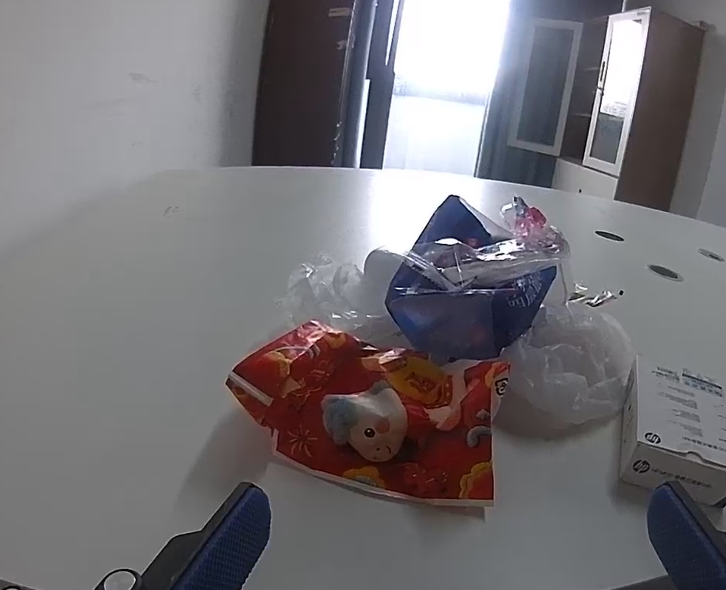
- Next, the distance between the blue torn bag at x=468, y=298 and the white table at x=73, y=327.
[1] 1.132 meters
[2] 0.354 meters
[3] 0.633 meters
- 2
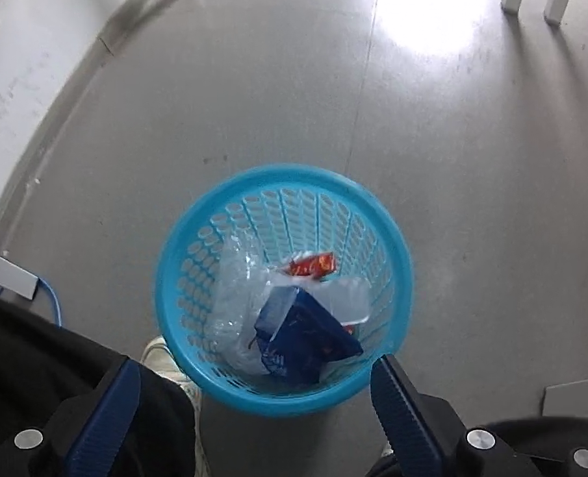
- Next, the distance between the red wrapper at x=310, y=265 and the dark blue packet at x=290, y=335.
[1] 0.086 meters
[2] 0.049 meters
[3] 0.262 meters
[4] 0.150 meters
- 4
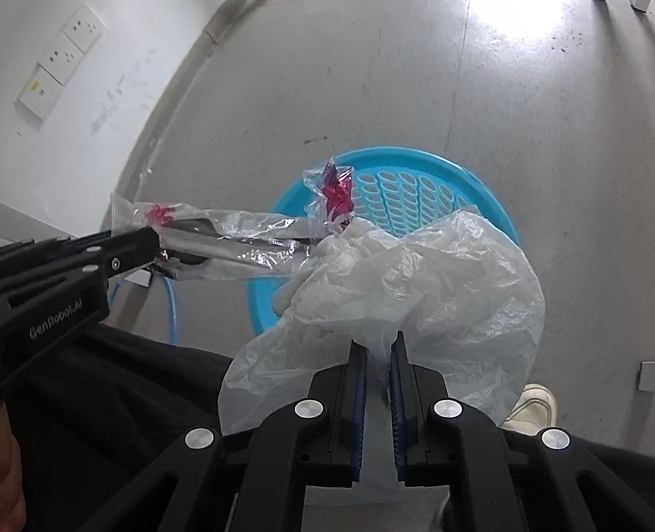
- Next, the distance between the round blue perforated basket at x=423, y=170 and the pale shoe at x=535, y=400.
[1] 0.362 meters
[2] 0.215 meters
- 1
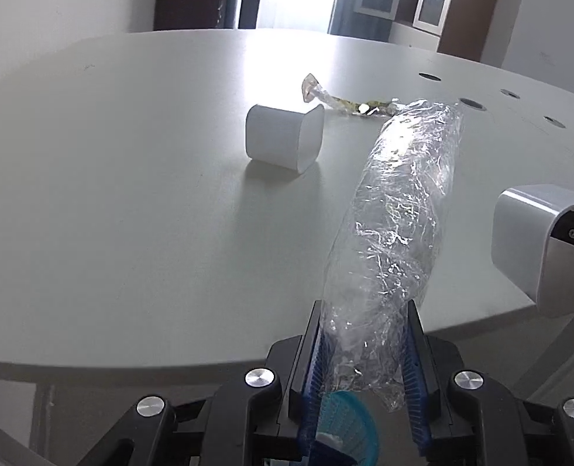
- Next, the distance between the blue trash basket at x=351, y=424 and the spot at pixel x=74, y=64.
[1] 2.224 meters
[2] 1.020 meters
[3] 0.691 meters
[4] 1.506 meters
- 2
